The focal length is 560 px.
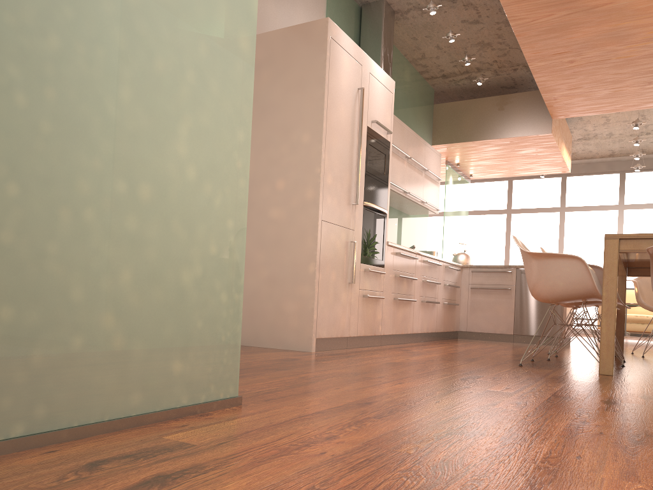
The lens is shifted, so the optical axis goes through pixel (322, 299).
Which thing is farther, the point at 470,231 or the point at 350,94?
the point at 470,231

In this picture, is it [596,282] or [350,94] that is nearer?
[596,282]

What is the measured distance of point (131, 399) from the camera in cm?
137

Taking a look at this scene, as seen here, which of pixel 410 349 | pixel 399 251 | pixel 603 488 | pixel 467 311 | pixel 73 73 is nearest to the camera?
pixel 603 488

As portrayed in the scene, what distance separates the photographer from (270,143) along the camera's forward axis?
402cm

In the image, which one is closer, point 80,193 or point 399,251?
point 80,193

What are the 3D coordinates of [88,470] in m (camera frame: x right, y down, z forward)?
(-0.42, 0.31, 1.02)

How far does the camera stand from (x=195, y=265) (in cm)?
154

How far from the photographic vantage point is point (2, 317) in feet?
3.55

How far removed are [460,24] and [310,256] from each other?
378 cm

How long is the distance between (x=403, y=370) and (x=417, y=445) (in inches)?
64.5

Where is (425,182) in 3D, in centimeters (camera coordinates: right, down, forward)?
(119, -136, 653)

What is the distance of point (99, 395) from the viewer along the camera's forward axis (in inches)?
50.5

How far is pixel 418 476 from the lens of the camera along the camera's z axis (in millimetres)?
1076

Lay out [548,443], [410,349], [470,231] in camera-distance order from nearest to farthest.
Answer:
[548,443]
[410,349]
[470,231]

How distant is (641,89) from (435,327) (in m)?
3.37

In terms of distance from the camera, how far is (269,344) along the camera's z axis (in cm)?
397

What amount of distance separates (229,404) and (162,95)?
2.87 ft

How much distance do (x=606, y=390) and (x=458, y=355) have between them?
1.62m

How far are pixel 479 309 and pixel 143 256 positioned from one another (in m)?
5.83

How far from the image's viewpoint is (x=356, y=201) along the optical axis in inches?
166

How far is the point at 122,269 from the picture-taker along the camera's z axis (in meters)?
1.33

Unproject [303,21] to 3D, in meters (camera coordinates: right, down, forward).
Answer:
(-0.16, -2.41, 4.88)
